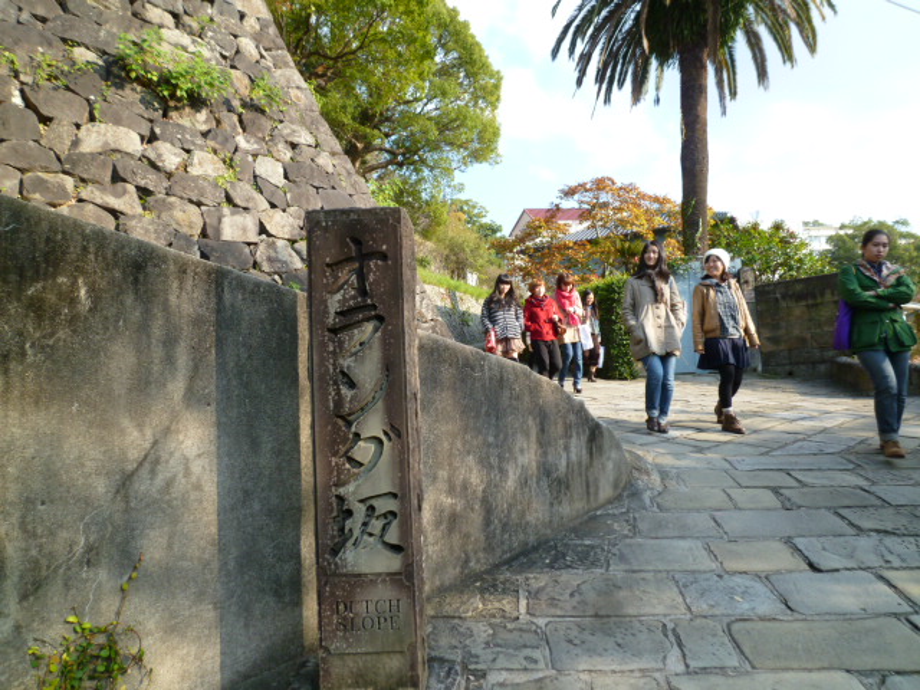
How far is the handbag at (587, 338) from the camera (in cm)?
875.0
